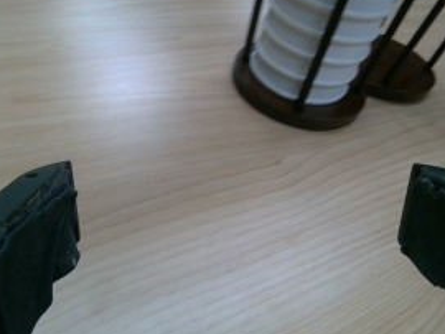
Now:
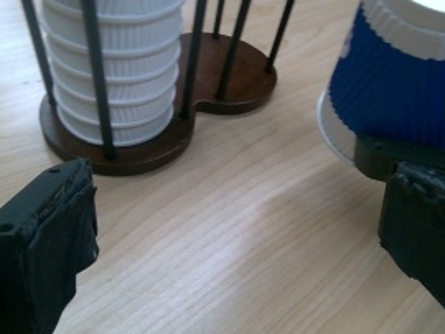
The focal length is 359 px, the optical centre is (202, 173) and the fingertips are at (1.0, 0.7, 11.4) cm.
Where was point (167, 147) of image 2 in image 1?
[345, 112]
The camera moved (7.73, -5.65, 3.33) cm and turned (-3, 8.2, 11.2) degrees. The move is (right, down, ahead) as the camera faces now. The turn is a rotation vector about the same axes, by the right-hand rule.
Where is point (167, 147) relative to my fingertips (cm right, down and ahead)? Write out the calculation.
In image 1: (345, 112)
Lens distortion: small
Without the rotation = (345, 112) rotated by (3, -8.2, -11.2) degrees = (274, 75)
Parallax in x = 274 − 167 = 107 px
Pixels from centre = 274 − 202 = 72 px
Depth = (focal length × move right − pixels from centre × move ahead) / parallax = (359 × 7.73 − 72 × 3.33) / 107 = (2775.07 − 239.76) / 107 = 2535.31 / 107 = 23.7 cm
Right of the camera = (x − centre x) × depth / focal length = (167 − 202) × 23.7 / 359 = -2.3 cm
Down from the camera = (y − centre y) × depth / focal length = (147 − 173) × 23.7 / 359 = -1.7 cm
From the fingertips = (right, down, depth) − fingertips = (-2.3, -1.7, 23.7) − (1.0, 0.7, 11.4) = (-3.3, -2.4, 12.3) cm
Between the fingers? no
